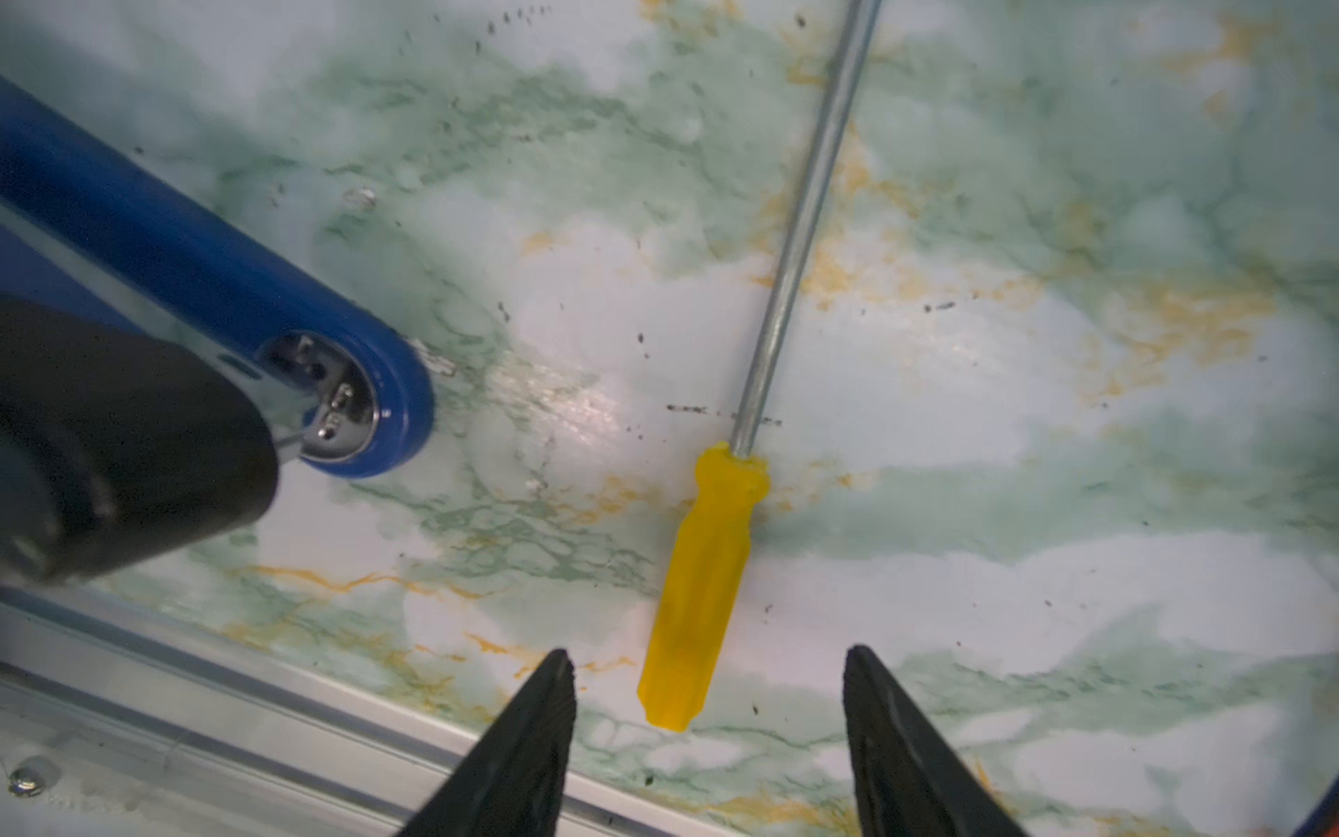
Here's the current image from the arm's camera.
> Length of the yellow handle at column 708, row 559 (longest side) (centimetres)?
Estimated 6 cm.
> 2.7 cm of clearance, enough for the yellow handle at column 708, row 559?
Yes
